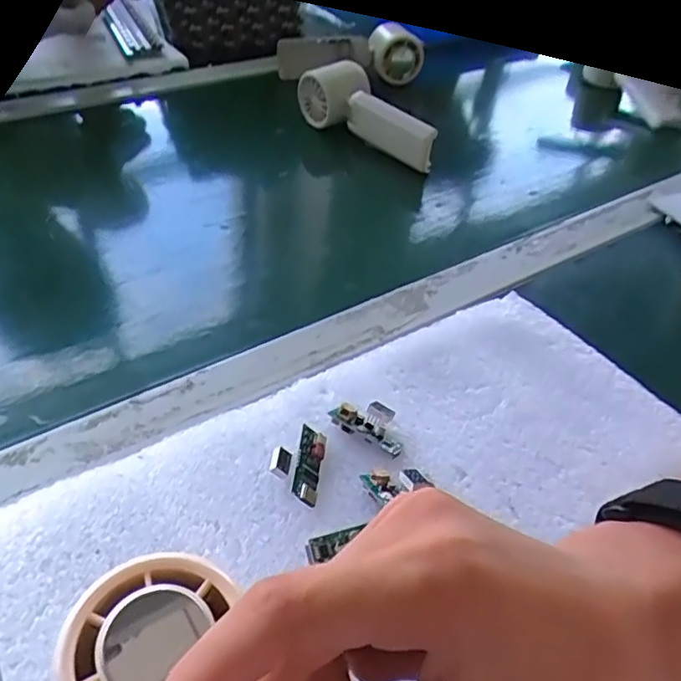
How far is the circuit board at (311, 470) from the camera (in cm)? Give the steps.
Edge pixels: (315, 431), (302, 502)
Real span ≈ 3.3 cm
Span in the image = √((315 − 302)² + (502 − 431)²) = 72 px
Focal length ≈ 610 px
Distance from the camera = focal length × real span ÷ span in the image = 610 × 3.3 ÷ 72 = 28.0 cm
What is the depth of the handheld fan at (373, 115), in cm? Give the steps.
Edge pixels: (298, 79), (436, 136)
Real span ≈ 14.3 cm
Span in the image = √((436 − 298)² + (136 − 79)²) = 149 px
Distance from the camera = focal length × real span ÷ span in the image = 610 × 14.3 ÷ 149 = 58.5 cm
